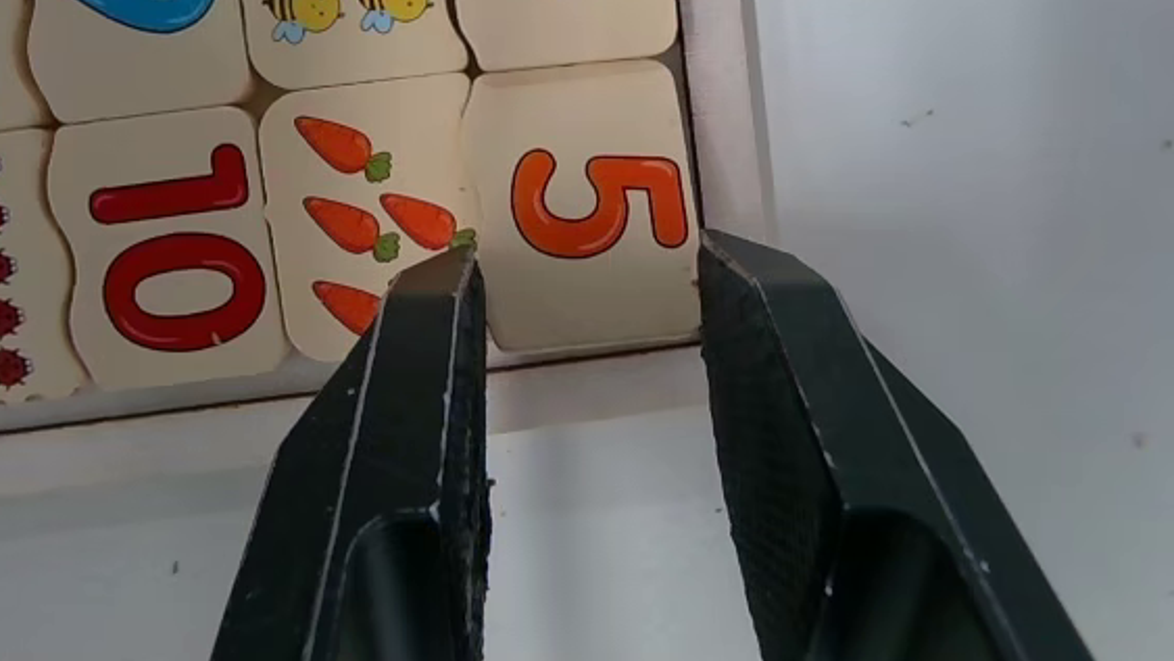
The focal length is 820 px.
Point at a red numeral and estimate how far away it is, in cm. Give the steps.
Position in the image: (616, 176)
Opposite edges: (599, 157), (599, 253)
Size in pixels = 253 - 157 = 96 px
True size: about 1.2 cm
Distance = focal length * true size / size in pixels = 820 * 1.2 / 96 = 10.2 cm
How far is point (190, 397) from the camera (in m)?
0.110
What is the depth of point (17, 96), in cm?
10.4
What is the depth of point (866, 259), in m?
0.110
